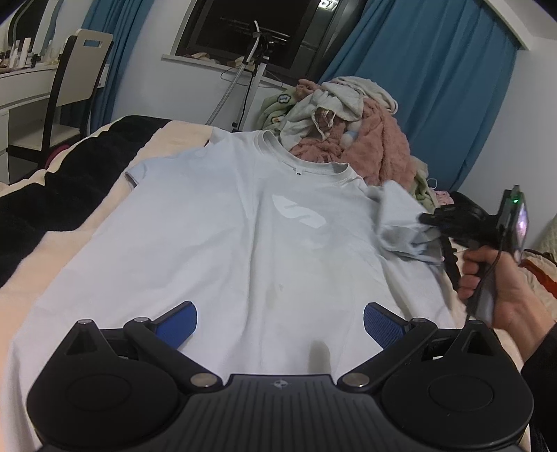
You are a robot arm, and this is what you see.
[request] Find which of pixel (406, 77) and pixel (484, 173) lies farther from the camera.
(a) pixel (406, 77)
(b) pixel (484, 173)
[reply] (b)
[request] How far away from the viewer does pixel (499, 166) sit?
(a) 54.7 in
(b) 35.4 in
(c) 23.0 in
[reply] (a)
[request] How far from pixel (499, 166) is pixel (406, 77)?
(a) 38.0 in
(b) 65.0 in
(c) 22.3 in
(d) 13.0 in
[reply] (a)
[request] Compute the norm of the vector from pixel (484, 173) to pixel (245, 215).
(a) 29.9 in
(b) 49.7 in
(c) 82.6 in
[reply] (c)
